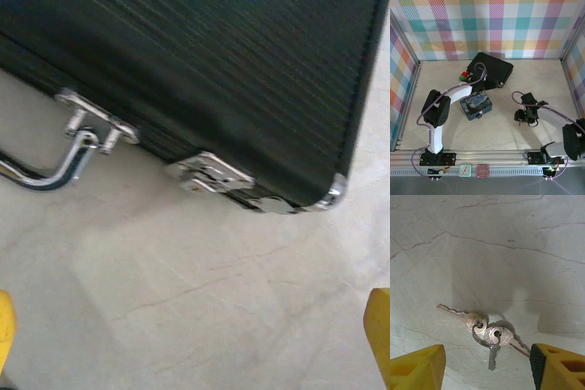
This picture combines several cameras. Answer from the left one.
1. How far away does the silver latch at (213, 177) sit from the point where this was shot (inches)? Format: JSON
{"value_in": 5.8}
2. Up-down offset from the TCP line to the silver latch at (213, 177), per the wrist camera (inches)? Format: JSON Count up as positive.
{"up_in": 0.3}
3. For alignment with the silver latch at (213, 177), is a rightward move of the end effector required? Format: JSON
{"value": true}
